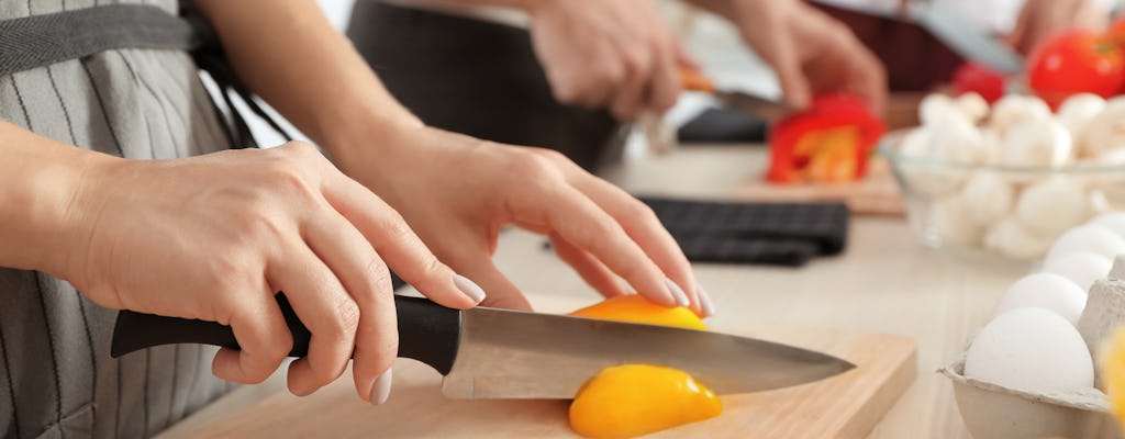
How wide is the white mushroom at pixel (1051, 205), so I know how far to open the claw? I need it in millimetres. It's about 41 millimetres across.
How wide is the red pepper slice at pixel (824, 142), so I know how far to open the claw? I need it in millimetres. It's about 61 millimetres across.
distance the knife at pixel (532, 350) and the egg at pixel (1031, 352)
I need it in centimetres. It's about 21.0 centimetres.
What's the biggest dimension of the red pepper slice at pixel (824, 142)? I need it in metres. close to 0.090 metres
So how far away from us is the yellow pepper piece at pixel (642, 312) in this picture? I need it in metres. 0.865 metres or so.
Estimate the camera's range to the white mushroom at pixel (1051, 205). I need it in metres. It's roughly 1.057 metres from the lens.
